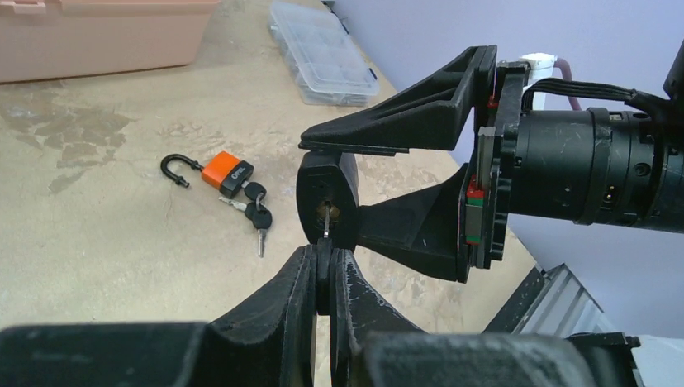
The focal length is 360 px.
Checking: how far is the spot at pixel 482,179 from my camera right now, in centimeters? 16.1 centimeters
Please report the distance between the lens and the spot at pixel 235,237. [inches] 14.9 inches
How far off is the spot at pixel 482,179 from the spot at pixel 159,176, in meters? 0.336 meters
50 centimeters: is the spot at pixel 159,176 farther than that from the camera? nope
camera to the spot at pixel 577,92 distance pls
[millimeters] 174 millimeters
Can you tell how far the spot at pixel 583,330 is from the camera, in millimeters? 553 millimeters
